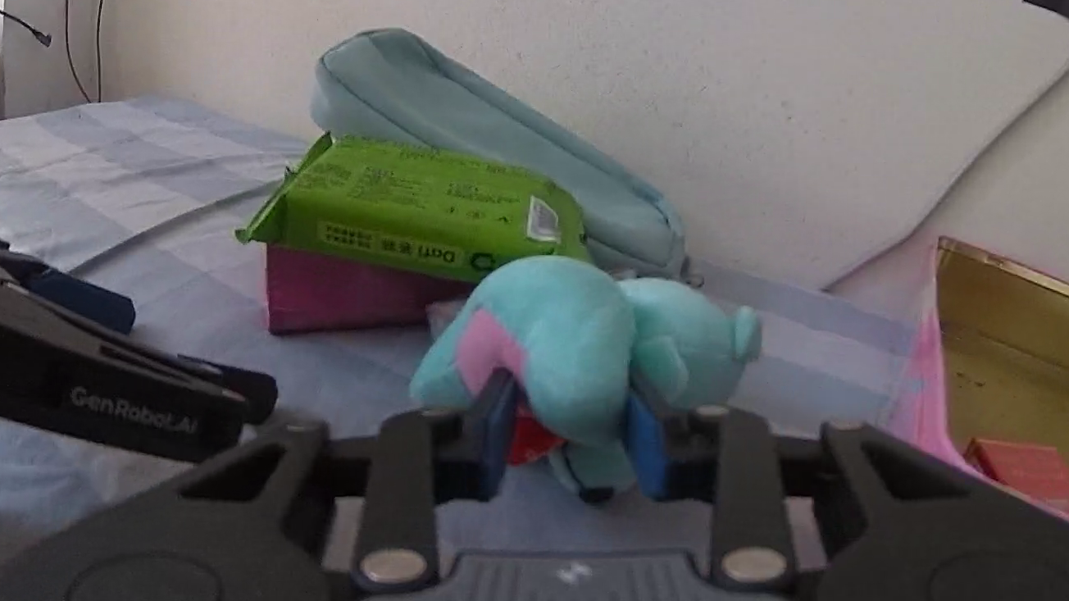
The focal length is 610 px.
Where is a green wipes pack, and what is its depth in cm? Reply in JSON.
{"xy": [369, 201], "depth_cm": 21.8}
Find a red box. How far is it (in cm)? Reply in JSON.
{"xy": [1034, 471], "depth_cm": 18.0}
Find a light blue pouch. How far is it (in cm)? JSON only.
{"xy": [387, 86], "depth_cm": 29.3}
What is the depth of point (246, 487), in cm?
7.3
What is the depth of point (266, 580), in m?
0.050
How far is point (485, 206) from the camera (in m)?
0.235
